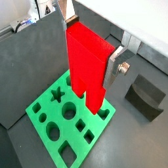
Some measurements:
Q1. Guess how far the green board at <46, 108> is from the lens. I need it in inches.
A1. 14.5 inches

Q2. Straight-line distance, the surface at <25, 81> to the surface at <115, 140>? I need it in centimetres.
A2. 37.6 centimetres

